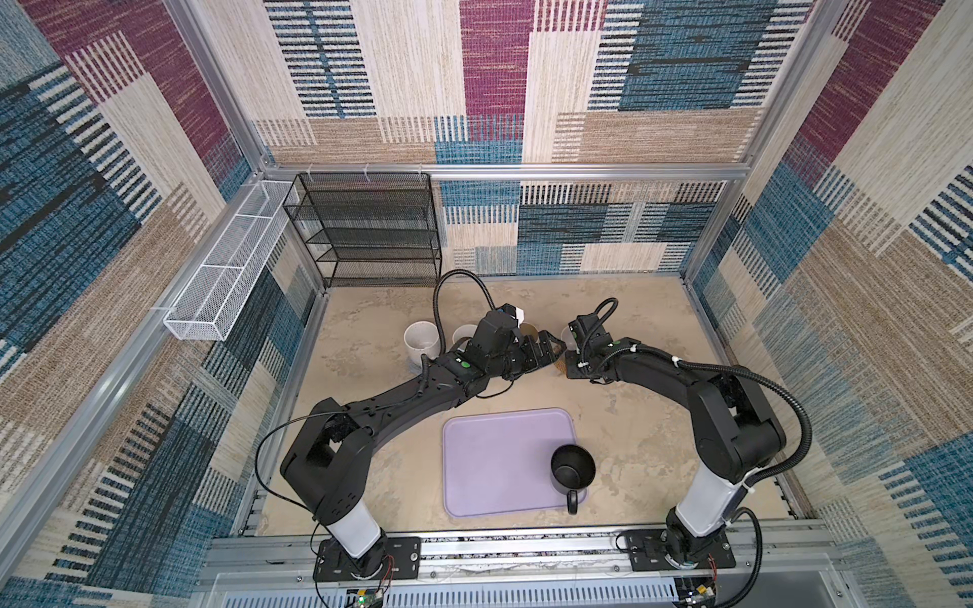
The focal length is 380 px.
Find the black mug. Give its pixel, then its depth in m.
(573, 467), 0.838 m
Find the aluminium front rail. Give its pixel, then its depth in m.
(562, 560), 0.749 m
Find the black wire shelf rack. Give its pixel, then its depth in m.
(359, 229), 1.115 m
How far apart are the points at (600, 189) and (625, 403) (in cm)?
56.5
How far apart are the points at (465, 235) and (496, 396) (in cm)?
57.4
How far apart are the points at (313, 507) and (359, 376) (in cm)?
58.9
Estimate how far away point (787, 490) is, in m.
0.87
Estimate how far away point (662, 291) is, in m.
1.19
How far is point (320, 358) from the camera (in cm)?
105.5
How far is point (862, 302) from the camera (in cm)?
68.3
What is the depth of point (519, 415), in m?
0.94
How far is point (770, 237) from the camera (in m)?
0.91
